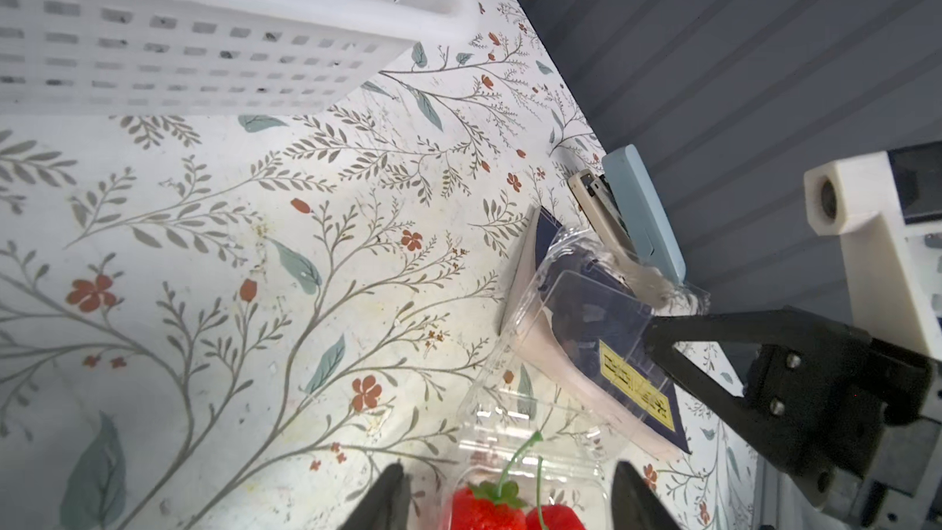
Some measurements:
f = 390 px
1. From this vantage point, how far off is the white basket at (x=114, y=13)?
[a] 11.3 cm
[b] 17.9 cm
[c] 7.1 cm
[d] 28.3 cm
a
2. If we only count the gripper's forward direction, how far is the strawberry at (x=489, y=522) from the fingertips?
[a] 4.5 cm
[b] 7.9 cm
a
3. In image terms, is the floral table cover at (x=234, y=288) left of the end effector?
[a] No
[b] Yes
b
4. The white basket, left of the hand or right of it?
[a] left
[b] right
a
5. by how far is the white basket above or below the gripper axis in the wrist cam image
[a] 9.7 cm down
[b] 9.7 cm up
b
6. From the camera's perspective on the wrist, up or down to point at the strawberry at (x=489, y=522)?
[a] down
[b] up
a
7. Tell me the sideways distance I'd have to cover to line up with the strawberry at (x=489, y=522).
0.7 cm to the left
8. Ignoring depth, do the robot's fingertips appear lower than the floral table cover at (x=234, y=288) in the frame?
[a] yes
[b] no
a
